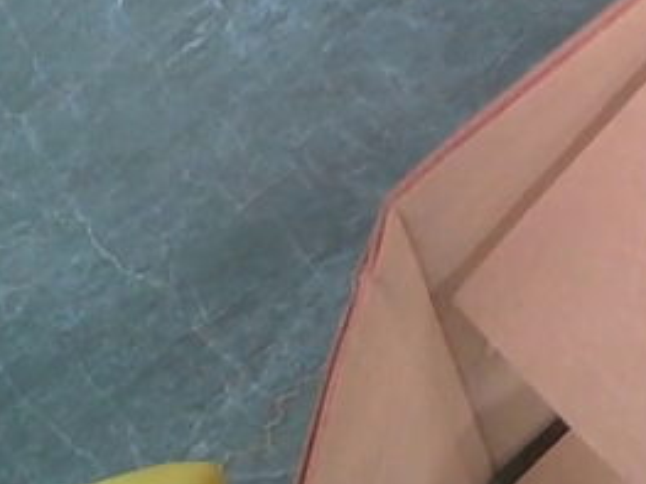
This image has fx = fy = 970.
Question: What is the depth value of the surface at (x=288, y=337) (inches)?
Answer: 6.6 inches

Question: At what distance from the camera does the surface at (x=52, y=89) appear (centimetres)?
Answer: 19.3 centimetres

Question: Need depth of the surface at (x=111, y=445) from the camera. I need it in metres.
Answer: 0.167 metres

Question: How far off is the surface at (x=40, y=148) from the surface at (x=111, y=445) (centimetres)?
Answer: 5.8 centimetres

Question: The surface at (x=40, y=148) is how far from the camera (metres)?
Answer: 0.189 metres

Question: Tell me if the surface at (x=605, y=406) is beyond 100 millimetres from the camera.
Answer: No

